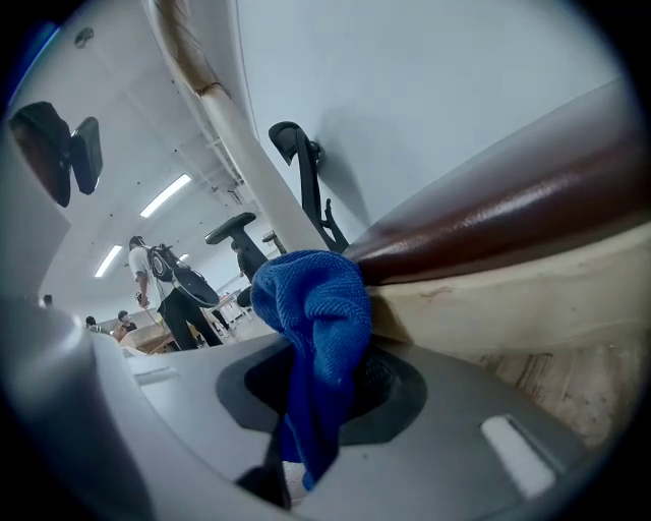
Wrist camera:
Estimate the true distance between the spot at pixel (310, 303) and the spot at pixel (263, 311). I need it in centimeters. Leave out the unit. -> 3.1
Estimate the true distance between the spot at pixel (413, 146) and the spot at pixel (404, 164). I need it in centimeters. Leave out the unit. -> 7.6
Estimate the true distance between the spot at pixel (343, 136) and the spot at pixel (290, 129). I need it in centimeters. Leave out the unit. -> 30.4
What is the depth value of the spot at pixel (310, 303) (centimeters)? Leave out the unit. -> 7.5
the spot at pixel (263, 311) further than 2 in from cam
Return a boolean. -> True
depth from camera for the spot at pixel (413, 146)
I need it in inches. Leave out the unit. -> 14.6
